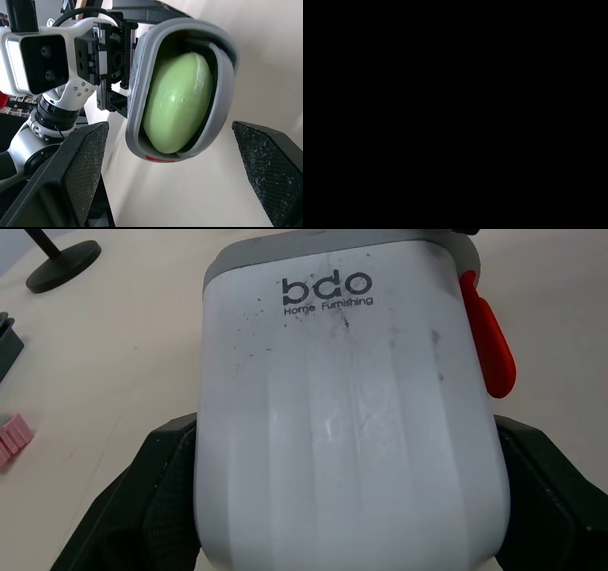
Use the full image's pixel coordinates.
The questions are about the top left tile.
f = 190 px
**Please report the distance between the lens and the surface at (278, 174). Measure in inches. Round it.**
3in

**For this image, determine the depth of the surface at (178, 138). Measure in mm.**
78mm

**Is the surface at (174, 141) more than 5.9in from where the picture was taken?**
no

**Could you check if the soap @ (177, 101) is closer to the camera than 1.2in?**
no

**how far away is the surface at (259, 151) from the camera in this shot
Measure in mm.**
76mm

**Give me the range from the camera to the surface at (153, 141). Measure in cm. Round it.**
8cm

